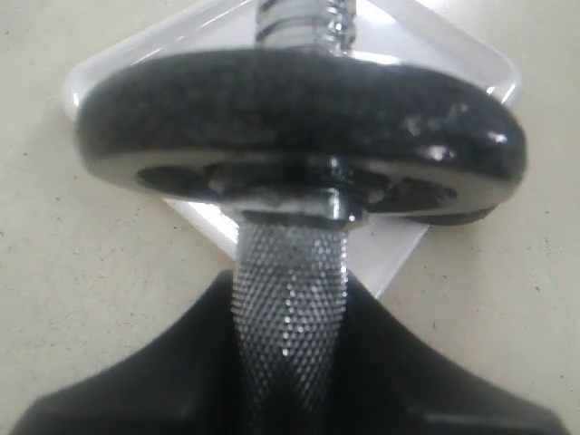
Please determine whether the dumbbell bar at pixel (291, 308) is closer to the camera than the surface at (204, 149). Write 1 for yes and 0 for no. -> 0
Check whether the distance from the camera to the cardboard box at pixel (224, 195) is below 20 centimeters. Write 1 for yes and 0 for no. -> I can't answer that: there isn't a cardboard box in the photo.
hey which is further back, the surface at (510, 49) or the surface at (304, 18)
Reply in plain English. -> In this photo, of the surface at (510, 49) and the surface at (304, 18), the more distant one is the surface at (510, 49).
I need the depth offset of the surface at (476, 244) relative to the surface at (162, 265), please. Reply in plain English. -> The extra depth of the surface at (476, 244) over the surface at (162, 265) is 4.1 centimeters.
